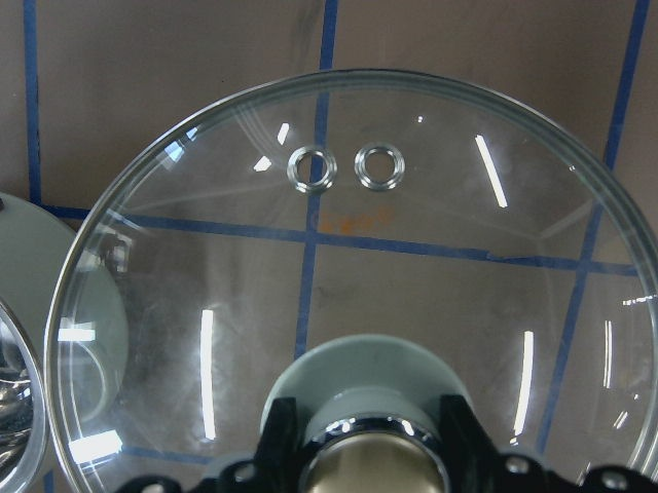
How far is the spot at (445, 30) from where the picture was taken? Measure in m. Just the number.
0.371
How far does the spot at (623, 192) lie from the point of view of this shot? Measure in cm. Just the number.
16.9
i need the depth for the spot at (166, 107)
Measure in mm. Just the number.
393
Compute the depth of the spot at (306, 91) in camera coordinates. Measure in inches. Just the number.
7.0
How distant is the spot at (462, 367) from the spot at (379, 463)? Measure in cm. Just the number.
29.3
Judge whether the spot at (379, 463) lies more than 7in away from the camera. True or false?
False
